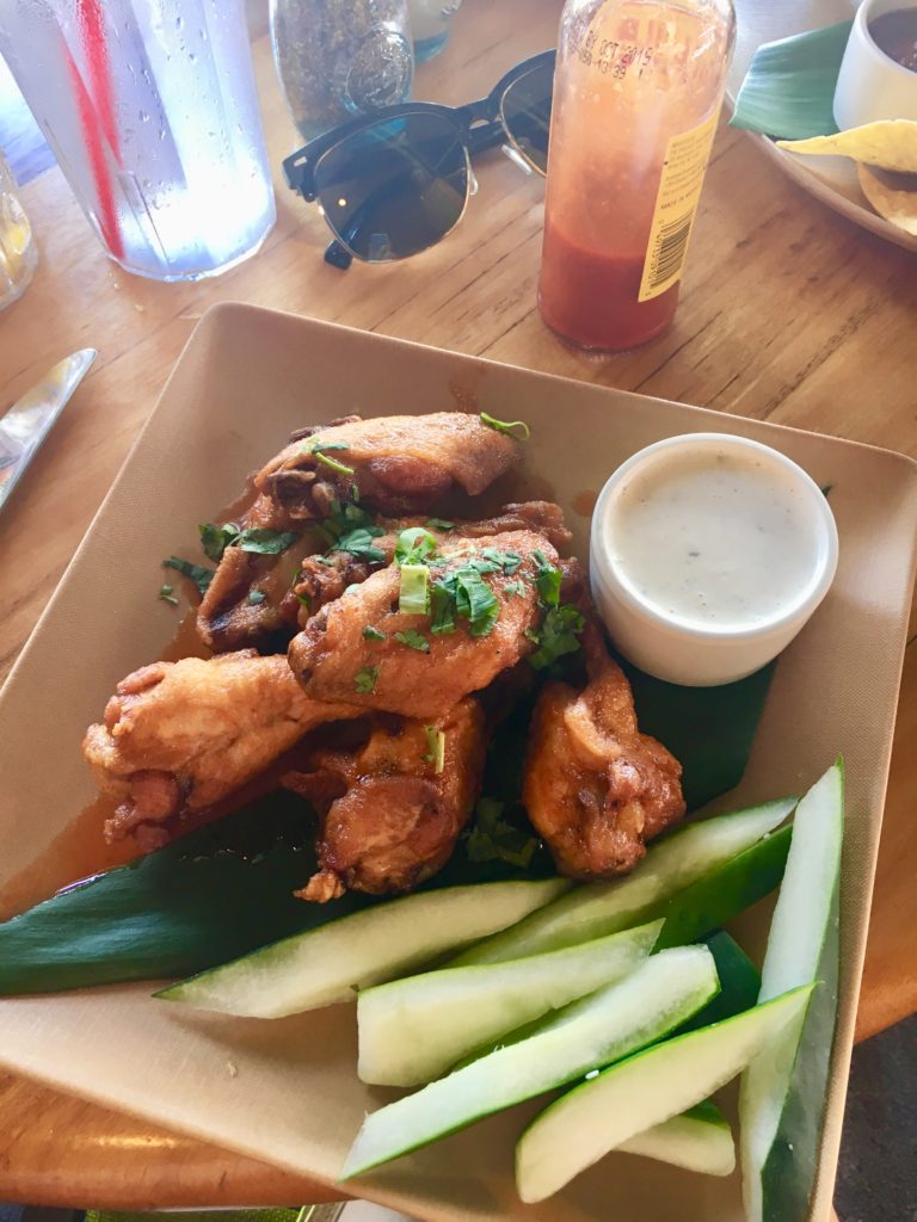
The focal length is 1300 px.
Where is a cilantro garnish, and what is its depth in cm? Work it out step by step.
Pixel: (244, 539)
Edges: (201, 538), (295, 542)
Span in pixels = sqrt((295 - 201)^2 + (542 - 538)^2) = 94 px
Actual span: about 2.7 cm
Depth = focal length * actual span / span in pixels = 1300 * 2.7 / 94 = 37.3 cm
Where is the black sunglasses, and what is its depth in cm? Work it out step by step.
Pixel: (418, 165)
Edges: (322, 214), (553, 85)
Span in pixels = sqrt((553 - 322)^2 + (214 - 85)^2) = 265 px
Actual span: about 9.8 cm
Depth = focal length * actual span / span in pixels = 1300 * 9.8 / 265 = 48.1 cm
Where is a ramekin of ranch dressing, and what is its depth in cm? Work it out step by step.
Pixel: (709, 557)
Edges: (635, 665), (777, 452)
Span in pixels = sqrt((777 - 635)^2 + (665 - 452)^2) = 256 px
Actual span: about 6.8 cm
Depth = focal length * actual span / span in pixels = 1300 * 6.8 / 256 = 34.5 cm
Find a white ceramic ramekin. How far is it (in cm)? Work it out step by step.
Pixel: (679, 635)
Edges: (648, 672), (775, 450)
Span in pixels = sqrt((775 - 648)^2 + (672 - 450)^2) = 256 px
Actual span: about 6.8 cm
Depth = focal length * actual span / span in pixels = 1300 * 6.8 / 256 = 34.5 cm
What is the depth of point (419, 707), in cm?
32.7
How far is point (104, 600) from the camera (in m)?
0.37
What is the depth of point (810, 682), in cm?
35.0
